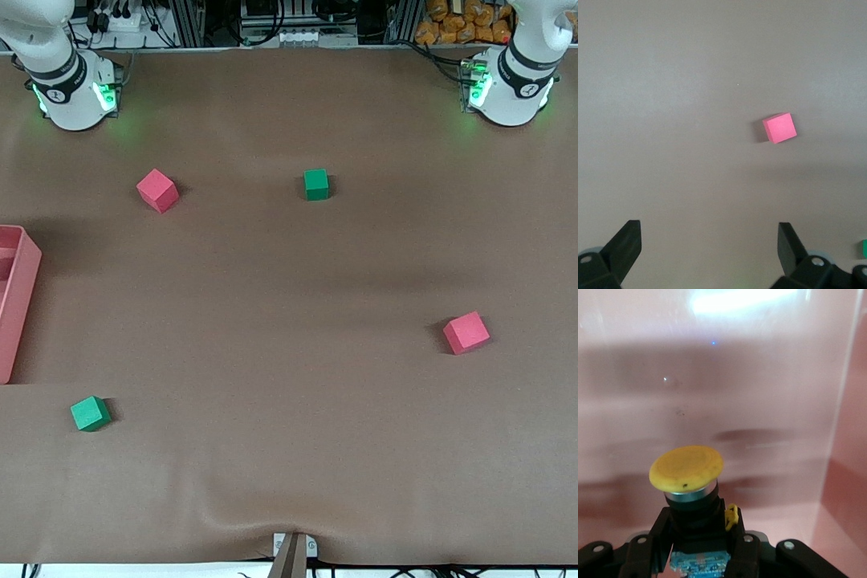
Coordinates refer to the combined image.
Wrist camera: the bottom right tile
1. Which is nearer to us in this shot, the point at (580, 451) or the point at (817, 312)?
point at (817, 312)
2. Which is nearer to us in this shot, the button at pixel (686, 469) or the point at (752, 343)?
button at pixel (686, 469)
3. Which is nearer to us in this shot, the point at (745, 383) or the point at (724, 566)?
point at (724, 566)
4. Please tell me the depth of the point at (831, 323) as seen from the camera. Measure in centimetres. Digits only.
13.5
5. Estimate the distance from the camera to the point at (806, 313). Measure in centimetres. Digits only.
13.3
